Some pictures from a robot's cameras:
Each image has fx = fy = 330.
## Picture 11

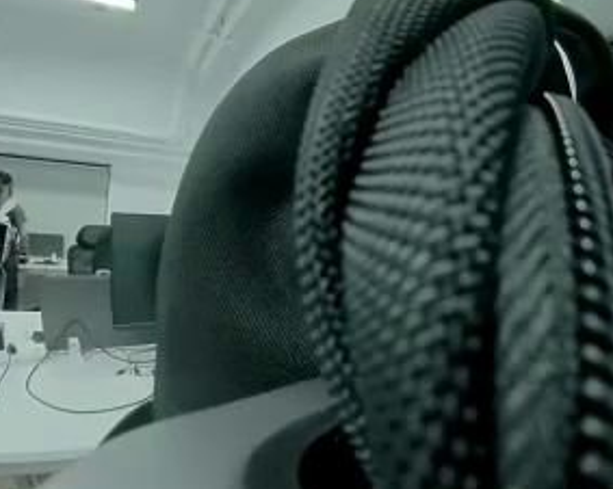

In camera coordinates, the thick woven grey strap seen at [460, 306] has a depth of 5.3 centimetres.
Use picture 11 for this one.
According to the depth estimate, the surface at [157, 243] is 111.8 centimetres from the camera.
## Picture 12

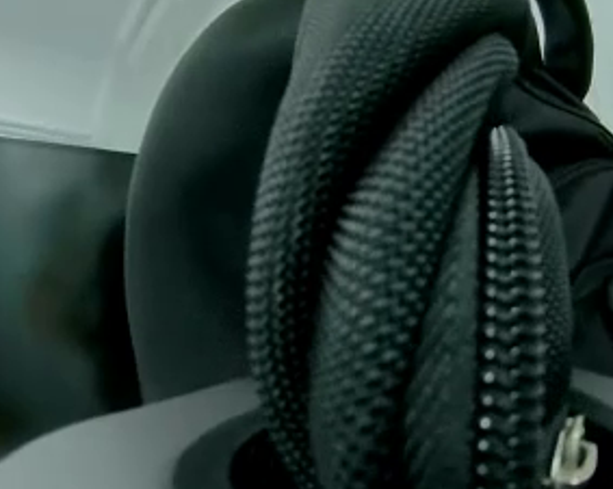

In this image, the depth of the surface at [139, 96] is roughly 265.3 centimetres.
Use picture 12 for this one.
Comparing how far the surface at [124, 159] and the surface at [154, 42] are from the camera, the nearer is the surface at [124, 159].
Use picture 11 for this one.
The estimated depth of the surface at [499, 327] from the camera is 5.2 centimetres.
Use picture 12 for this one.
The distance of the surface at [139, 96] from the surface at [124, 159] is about 281.4 centimetres.
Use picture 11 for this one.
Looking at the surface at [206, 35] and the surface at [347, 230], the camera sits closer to the surface at [347, 230].
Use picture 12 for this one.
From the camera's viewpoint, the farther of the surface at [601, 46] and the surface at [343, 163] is the surface at [601, 46].
